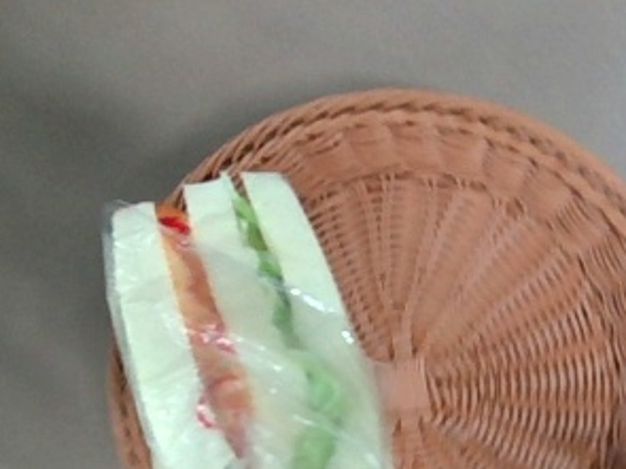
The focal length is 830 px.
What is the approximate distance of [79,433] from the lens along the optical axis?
0.49m

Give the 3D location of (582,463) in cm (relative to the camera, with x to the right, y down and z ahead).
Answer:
(14.0, 11.9, 41.1)

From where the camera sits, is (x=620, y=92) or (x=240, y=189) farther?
(x=620, y=92)

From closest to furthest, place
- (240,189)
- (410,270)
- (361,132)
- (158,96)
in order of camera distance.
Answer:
(240,189), (361,132), (410,270), (158,96)

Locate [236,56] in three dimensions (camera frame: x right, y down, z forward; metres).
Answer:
(-0.039, -0.091, 0.442)

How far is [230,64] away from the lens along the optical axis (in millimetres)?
443

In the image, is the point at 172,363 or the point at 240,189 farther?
the point at 240,189

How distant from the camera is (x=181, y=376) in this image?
0.490ft

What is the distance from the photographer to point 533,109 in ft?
1.34

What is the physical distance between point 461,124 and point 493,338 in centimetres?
11.4

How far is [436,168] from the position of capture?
409 mm

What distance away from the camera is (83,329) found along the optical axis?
48.3cm

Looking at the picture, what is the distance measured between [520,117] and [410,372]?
0.14 metres

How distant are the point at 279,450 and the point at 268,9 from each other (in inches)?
13.04

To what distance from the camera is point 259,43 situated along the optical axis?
438mm

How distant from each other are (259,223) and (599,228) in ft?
0.80

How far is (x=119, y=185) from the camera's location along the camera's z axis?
0.47 metres

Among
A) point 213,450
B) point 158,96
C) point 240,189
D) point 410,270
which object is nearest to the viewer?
point 213,450

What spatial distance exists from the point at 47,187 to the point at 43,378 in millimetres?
113

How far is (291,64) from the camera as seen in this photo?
1.428 ft

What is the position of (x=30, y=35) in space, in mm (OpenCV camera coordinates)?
(-151, -106, 467)

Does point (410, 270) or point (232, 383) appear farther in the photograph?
point (410, 270)

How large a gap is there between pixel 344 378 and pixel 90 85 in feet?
1.15
